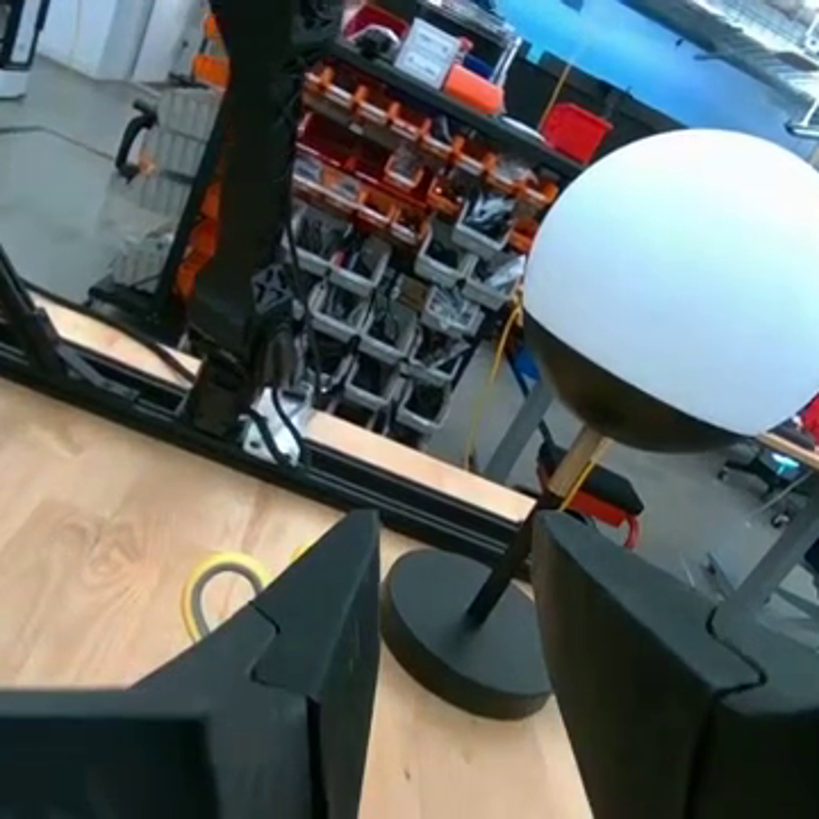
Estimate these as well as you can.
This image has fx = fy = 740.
- So how far away from us is the white lamp globe in this picture?
1) 19 cm 2) 40 cm 3) 9 cm
- 2) 40 cm
- Does the white lamp globe sit on the left-hand side of the gripper in this picture?
1) Yes 2) No
- 2) No
